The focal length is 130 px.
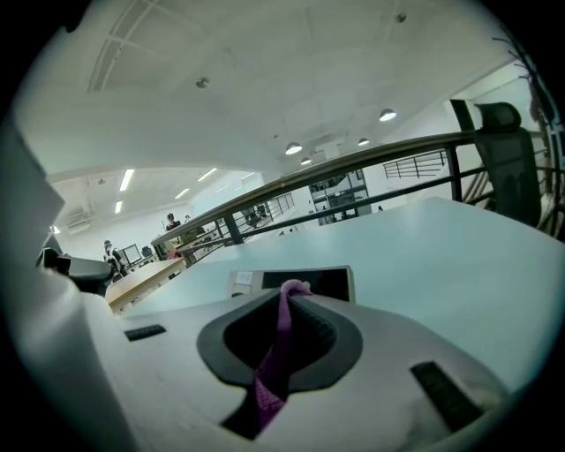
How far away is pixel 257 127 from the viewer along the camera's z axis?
3.362 metres

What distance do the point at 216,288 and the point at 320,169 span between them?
631 mm

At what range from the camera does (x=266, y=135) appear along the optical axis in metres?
3.823

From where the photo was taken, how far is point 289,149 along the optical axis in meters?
3.567

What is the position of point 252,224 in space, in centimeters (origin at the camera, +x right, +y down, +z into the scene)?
(-94.0, 8.6, 407.5)

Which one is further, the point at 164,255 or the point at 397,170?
the point at 397,170

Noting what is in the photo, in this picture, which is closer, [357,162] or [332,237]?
[332,237]

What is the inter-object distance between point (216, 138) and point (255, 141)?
1.591 metres

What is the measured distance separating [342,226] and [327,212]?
0.188 meters

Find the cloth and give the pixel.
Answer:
(281, 341)

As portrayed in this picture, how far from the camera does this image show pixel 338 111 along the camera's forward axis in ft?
10.943

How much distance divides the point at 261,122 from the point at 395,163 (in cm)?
569.9

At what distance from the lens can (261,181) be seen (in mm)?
5167

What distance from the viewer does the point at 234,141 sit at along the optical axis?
3203 millimetres

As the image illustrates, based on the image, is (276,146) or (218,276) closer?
(218,276)

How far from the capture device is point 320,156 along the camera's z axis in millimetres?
5506

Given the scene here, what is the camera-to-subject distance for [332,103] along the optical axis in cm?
297.4

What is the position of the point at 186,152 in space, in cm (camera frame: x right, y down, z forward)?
(-192.5, -139.1, 213.6)
